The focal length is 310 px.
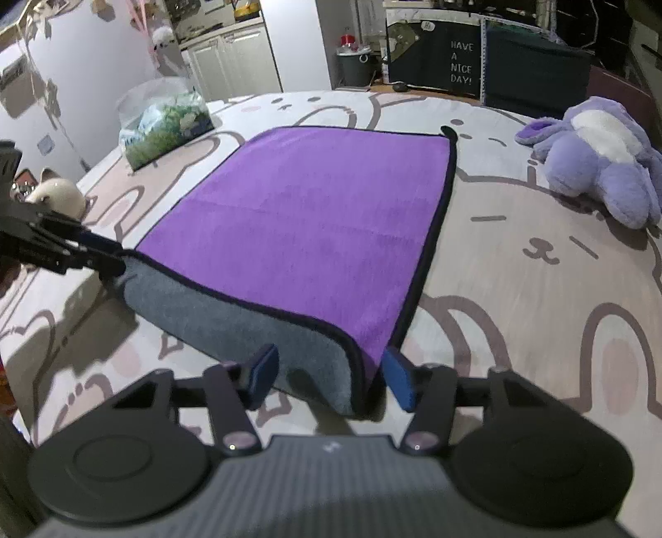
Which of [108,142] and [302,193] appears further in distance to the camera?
[108,142]

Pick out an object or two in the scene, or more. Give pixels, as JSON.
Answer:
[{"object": "lavender plush rabbit", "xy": [600, 166]}]

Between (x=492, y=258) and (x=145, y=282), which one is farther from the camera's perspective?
(x=145, y=282)

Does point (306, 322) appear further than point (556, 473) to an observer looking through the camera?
Yes

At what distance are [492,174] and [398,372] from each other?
0.28 m

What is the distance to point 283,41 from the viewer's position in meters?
1.70

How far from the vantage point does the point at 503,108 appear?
83.7 cm

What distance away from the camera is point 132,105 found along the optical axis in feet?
1.33

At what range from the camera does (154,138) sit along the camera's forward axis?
43.9cm

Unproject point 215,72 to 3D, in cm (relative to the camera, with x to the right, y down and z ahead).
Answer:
(-102.3, -184.3, 211.9)

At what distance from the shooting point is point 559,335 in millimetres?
175

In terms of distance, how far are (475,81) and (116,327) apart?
2.11m

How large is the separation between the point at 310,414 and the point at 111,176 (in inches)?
24.06

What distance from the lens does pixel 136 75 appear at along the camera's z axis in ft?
2.58

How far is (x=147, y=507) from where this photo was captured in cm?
3.3

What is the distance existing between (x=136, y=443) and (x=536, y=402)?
0.328ft

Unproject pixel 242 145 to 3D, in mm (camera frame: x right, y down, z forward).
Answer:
(-131, -200, 410)

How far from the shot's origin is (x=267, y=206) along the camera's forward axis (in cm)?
30.3
